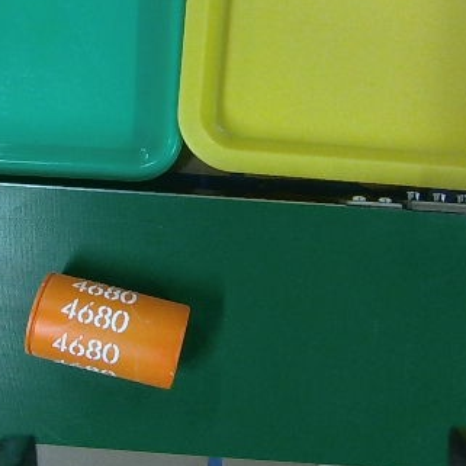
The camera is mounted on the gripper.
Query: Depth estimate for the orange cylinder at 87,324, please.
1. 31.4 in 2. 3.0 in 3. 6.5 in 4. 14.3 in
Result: 4
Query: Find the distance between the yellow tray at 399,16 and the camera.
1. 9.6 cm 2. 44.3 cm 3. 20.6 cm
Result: 2
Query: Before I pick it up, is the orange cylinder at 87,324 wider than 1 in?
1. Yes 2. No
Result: 1
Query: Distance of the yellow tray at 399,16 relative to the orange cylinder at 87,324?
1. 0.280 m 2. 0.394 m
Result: 1
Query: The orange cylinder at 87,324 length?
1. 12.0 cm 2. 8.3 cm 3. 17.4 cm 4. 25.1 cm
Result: 2
